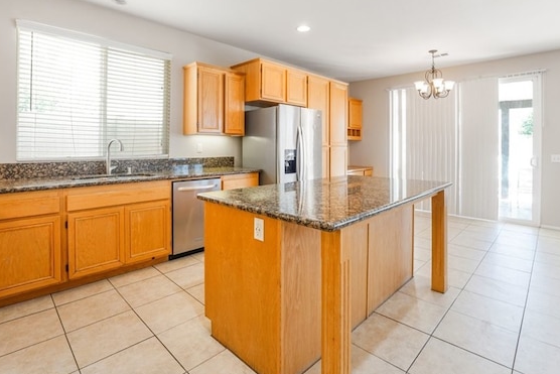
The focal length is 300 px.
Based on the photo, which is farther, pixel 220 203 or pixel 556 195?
pixel 556 195

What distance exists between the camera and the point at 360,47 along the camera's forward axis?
415cm

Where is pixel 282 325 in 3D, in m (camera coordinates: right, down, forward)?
(0.01, 0.66, 1.48)

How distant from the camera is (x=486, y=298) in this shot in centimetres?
240

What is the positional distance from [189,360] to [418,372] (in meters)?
1.24

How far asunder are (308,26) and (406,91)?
291 centimetres

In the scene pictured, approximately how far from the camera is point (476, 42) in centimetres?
389

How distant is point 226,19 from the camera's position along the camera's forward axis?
3244mm

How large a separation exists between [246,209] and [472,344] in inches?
63.2

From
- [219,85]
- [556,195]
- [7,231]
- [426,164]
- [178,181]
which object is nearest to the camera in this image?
[7,231]

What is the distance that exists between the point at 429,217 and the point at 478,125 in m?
1.67

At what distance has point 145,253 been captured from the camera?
291 cm

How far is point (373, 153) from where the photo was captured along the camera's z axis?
610cm

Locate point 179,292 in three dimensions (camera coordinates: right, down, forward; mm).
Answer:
(-814, 855, 2502)

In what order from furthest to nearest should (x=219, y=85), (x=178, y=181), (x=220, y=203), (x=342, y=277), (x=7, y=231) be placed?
(x=219, y=85)
(x=178, y=181)
(x=7, y=231)
(x=220, y=203)
(x=342, y=277)

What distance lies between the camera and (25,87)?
266 cm

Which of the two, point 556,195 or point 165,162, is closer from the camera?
point 165,162

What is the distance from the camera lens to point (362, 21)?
10.7 ft

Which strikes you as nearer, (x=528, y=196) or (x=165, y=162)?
(x=165, y=162)

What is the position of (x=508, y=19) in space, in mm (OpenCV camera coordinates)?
(2441, -1792, 3187)

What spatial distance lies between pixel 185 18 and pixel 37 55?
4.69ft

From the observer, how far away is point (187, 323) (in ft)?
6.84

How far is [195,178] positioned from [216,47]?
1.90m
